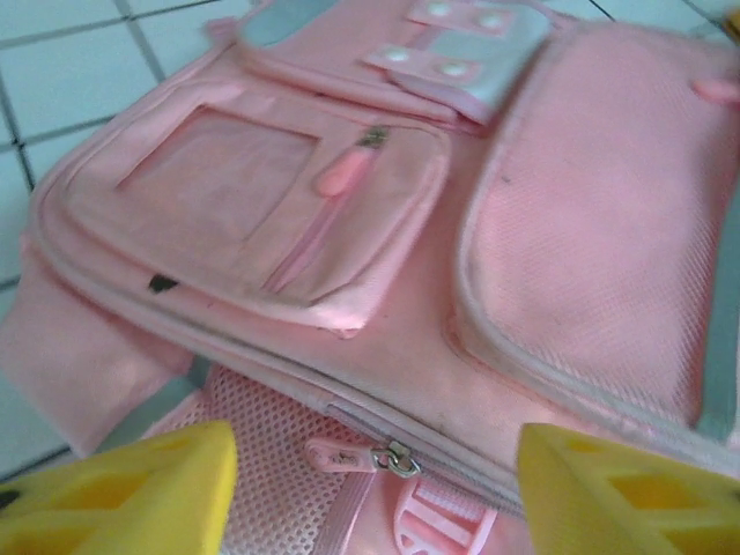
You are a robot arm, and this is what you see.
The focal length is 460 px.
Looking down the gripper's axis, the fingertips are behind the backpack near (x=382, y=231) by 9.2 centimetres.
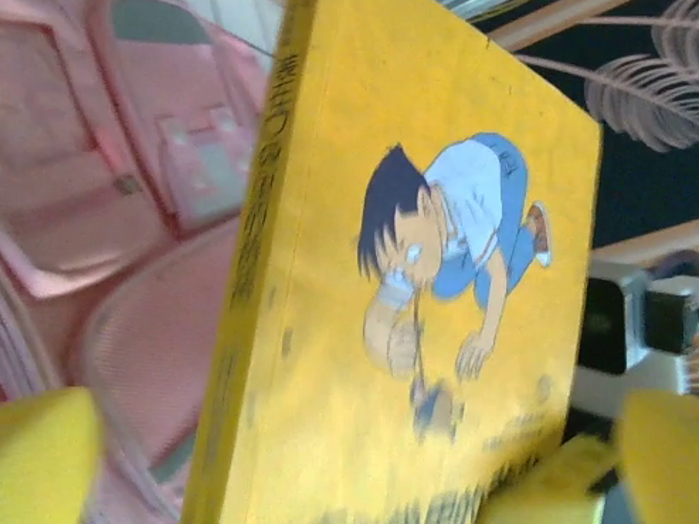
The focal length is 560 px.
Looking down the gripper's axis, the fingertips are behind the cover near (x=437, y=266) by 6.5 centimetres.
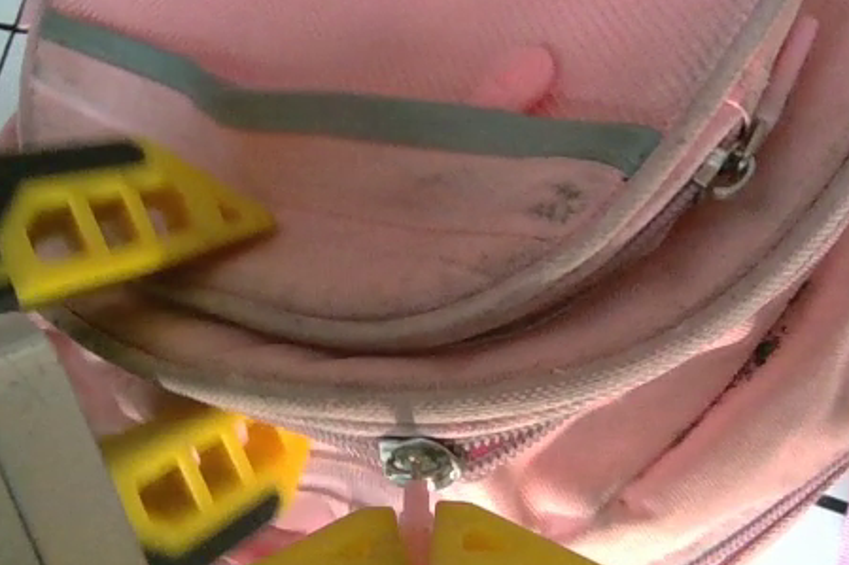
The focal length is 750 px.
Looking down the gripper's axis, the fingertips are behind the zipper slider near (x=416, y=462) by 2.3 centimetres.
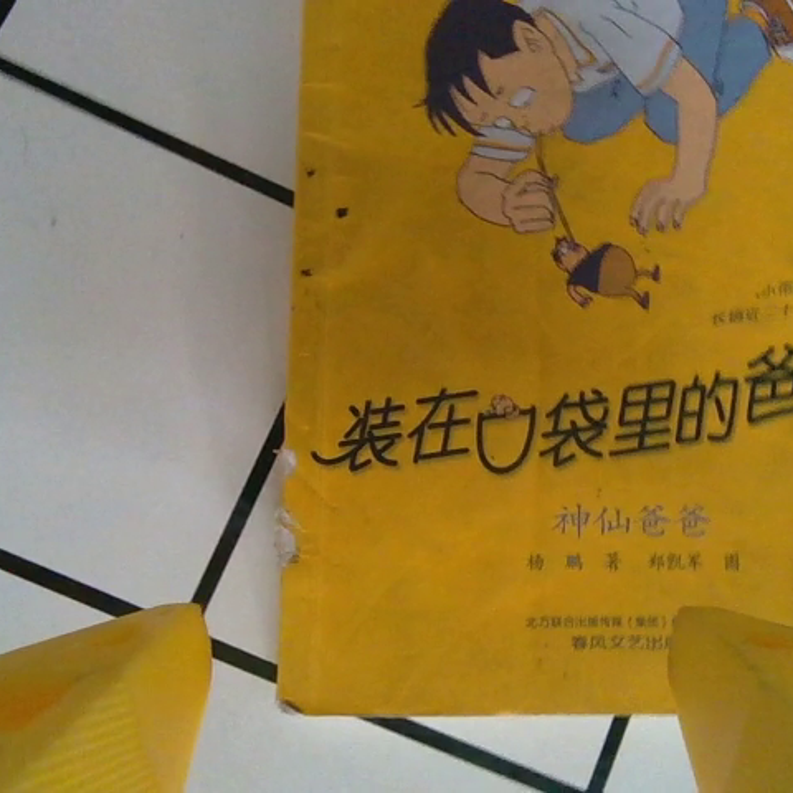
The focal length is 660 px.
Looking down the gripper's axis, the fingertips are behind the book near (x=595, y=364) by 6.1 centimetres.
